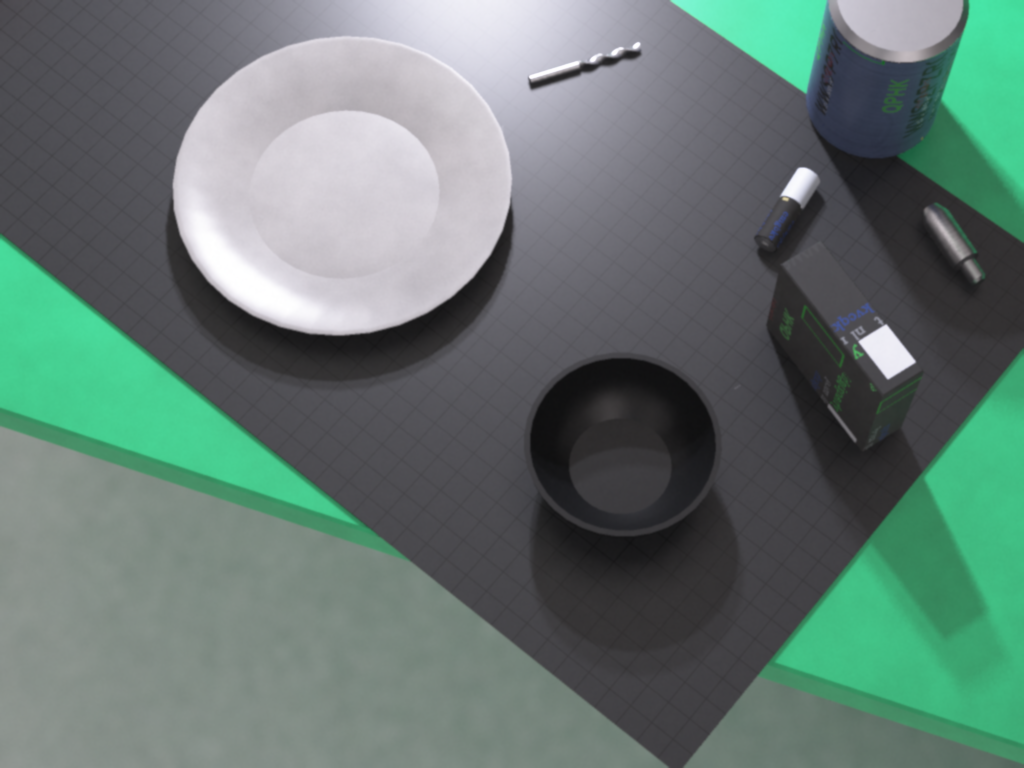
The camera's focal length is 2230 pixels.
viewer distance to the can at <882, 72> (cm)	117
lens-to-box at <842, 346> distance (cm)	113
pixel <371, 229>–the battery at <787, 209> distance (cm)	23
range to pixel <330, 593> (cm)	205
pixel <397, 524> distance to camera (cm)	117
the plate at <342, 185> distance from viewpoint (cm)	125
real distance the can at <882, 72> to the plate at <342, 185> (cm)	30
